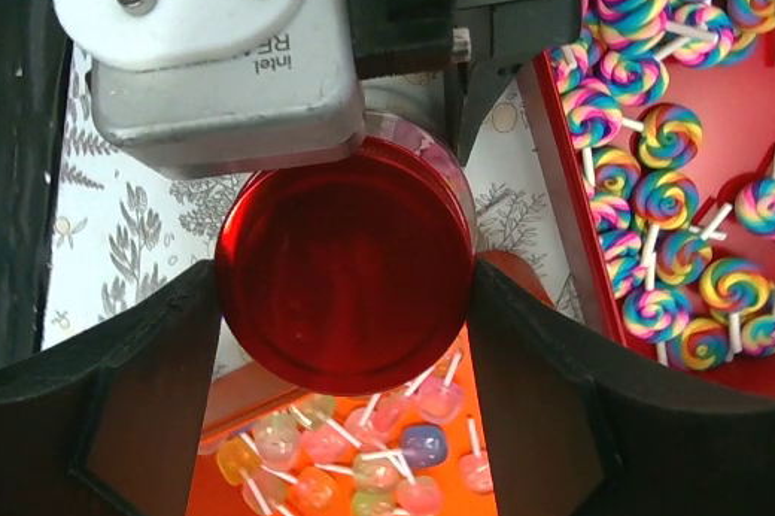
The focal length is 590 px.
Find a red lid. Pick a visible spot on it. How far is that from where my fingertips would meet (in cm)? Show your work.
Where the fingertips would meet: pixel (345, 274), depth ≈ 14.9 cm
Red lid: pixel (345, 258), depth ≈ 13.0 cm
Ahead = object depth − fingertip depth = 13.0 − 14.9 = -1.9 cm
Right of the fingertips ≈ 0.0 cm
Down from the fingertips ≈ -0.6 cm
Total distance = √(ahead² + right² + down²) = √((-1.9)² + 0.0² + (-0.6)²) = 2.0 cm
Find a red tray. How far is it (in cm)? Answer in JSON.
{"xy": [753, 106], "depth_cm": 23.7}
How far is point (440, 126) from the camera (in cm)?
25.4
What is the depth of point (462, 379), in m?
0.278
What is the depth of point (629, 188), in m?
0.243
